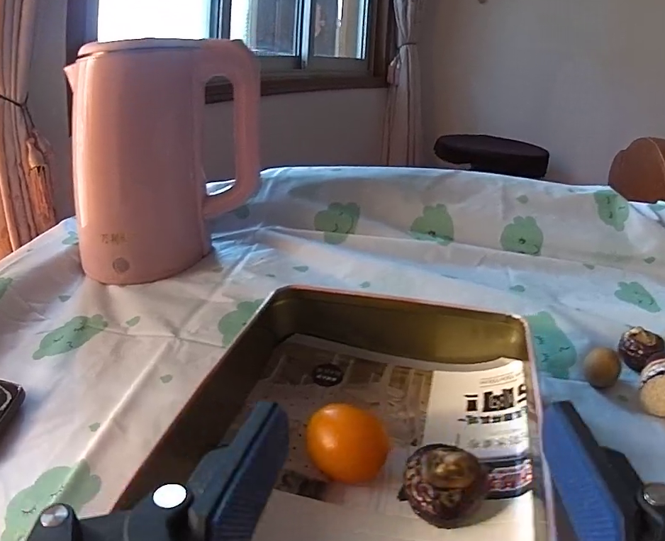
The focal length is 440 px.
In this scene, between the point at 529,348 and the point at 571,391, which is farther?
the point at 571,391

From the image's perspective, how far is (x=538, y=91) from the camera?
213.4cm

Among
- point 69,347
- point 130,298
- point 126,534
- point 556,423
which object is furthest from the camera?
point 130,298

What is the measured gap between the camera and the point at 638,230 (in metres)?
0.39

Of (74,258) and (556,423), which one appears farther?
(74,258)

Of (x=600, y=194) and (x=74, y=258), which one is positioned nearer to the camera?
(x=74, y=258)

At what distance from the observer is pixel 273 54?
1.60 meters

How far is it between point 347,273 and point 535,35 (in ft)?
7.88

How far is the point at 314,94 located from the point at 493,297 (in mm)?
1641

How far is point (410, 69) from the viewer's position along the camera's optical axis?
2181mm

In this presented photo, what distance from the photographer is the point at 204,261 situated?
41.0 centimetres

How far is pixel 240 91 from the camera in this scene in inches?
14.36

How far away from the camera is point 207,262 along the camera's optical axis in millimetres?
405

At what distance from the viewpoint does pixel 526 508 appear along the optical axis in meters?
0.16

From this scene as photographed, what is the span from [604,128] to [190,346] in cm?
251.5

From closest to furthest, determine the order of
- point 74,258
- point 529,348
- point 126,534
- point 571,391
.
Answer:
point 126,534
point 529,348
point 571,391
point 74,258

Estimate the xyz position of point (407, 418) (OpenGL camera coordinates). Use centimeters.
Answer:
(3.8, -7.9, -21.9)

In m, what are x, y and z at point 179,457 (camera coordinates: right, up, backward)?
(-0.068, -0.077, -0.164)

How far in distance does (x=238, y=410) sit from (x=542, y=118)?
250.8 centimetres

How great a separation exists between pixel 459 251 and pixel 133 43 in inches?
13.68

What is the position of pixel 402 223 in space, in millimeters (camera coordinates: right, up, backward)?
(70, 48, -433)

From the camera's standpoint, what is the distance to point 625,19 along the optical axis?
1.70 m

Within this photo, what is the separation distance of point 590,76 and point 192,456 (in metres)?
2.59
